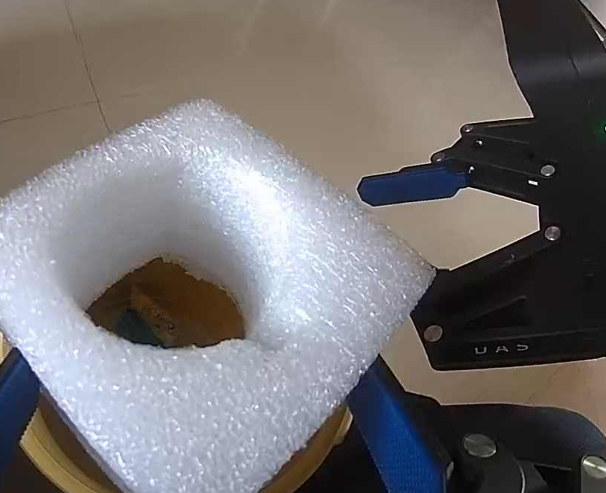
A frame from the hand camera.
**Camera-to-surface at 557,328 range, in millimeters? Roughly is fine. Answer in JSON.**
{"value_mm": 131}

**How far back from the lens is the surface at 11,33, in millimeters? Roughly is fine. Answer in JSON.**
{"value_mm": 684}

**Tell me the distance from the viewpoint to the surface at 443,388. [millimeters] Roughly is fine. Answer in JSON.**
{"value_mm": 741}

